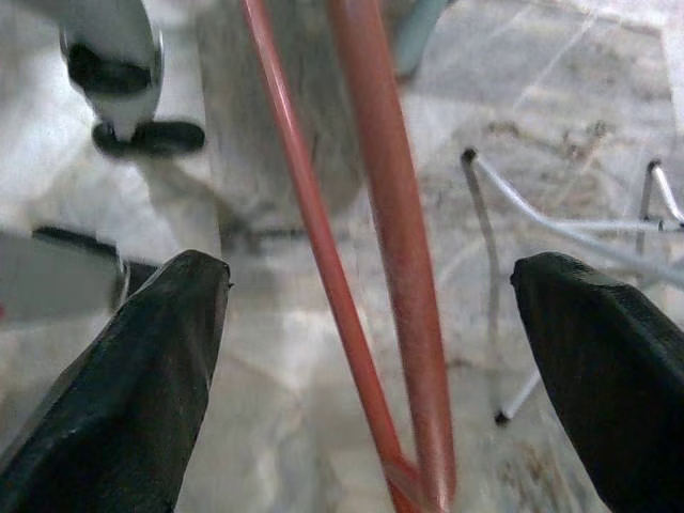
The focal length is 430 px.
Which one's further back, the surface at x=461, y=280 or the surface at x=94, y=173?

the surface at x=461, y=280

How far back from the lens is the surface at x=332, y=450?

0.824 m

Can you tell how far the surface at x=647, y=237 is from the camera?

1.061 m

